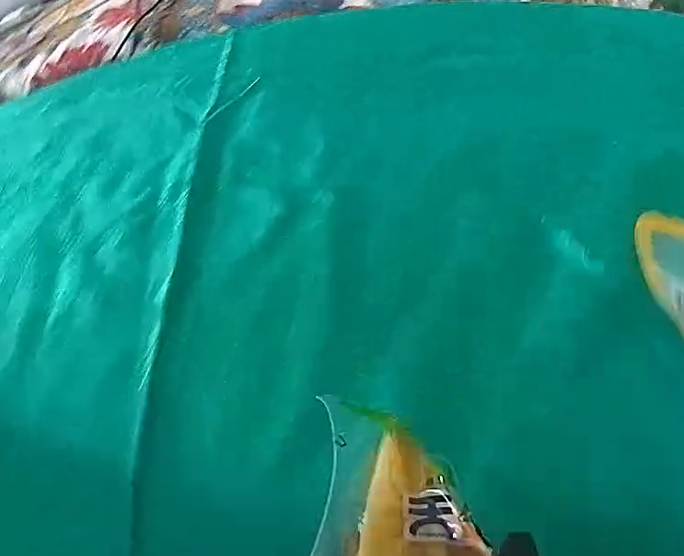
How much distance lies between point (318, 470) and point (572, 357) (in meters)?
0.078

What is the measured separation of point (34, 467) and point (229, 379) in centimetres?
7.0

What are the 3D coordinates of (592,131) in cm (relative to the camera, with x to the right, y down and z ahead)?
(10.6, -7.0, 22.8)

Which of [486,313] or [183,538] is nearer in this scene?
[183,538]

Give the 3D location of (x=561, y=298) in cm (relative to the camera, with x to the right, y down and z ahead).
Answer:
(6.7, 0.5, 16.5)

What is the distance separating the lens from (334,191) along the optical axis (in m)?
0.212

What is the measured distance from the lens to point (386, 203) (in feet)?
0.668

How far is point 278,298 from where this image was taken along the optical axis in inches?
7.06

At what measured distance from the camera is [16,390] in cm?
17.1

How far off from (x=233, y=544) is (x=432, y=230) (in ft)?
0.391

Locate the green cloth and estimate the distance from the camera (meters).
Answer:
(336, 189), 0.213 meters

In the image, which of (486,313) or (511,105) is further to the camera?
(511,105)

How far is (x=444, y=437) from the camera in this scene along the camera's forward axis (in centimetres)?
13.9

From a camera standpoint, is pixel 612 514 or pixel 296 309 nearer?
pixel 612 514

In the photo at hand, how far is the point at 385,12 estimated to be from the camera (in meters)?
0.339

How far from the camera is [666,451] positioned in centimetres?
12.7

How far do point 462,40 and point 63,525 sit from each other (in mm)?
298

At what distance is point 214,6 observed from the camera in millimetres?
611
